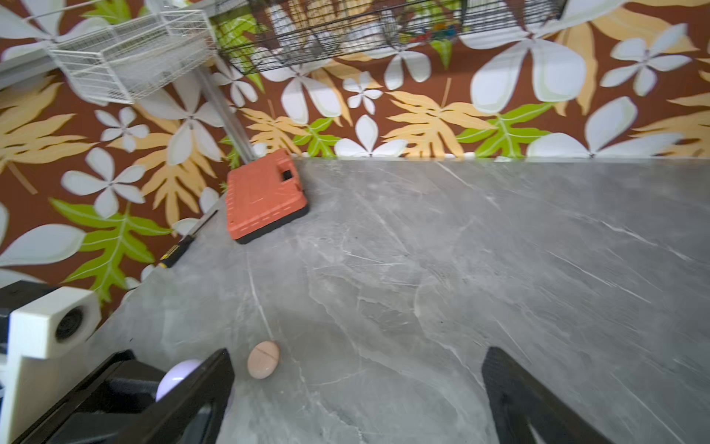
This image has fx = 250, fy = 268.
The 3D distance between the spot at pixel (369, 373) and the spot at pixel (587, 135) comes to 59.9 cm.
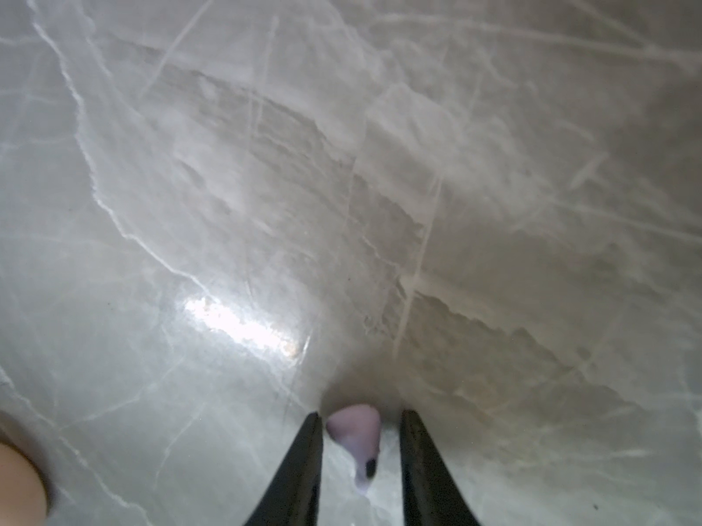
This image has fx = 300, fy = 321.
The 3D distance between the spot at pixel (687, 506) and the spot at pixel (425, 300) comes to 10.9 cm.
